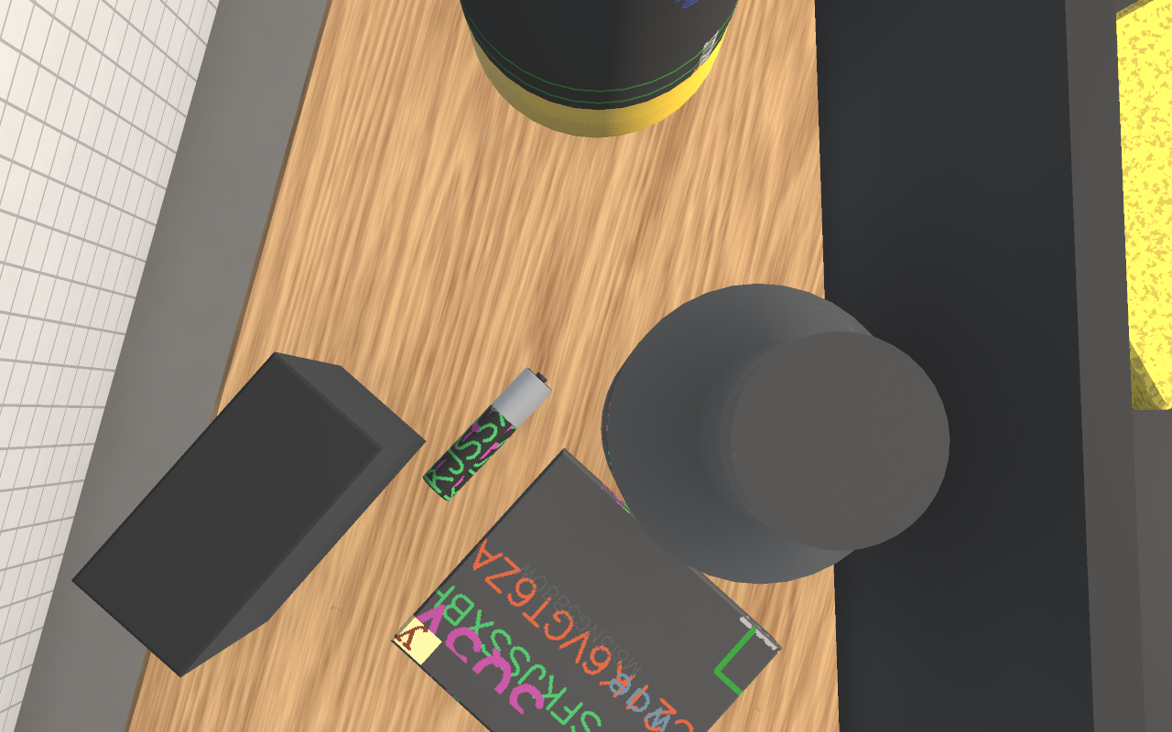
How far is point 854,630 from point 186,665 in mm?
176

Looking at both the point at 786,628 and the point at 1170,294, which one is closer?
the point at 1170,294

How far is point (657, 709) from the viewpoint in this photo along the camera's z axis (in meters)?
0.405

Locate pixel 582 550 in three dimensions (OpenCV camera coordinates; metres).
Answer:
(-0.001, 0.051, 0.406)

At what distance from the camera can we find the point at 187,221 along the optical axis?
1270 millimetres

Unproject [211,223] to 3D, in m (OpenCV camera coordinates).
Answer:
(-0.322, -0.122, 1.270)

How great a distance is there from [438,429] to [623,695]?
94mm

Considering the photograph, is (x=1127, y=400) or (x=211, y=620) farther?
(x=211, y=620)

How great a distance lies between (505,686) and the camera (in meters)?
0.405

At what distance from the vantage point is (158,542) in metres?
0.337

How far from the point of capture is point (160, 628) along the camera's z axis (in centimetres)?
33.6

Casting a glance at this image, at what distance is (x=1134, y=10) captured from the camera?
1.330 feet

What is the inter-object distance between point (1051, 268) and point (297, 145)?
10.51 inches

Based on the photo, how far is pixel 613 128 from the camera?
1.390ft

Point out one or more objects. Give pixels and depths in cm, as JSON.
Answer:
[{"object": "bottle", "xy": [775, 435], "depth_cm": 20.2}]

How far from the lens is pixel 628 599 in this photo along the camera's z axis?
40.6 cm

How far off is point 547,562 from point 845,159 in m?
0.136

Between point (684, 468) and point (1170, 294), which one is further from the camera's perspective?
point (1170, 294)
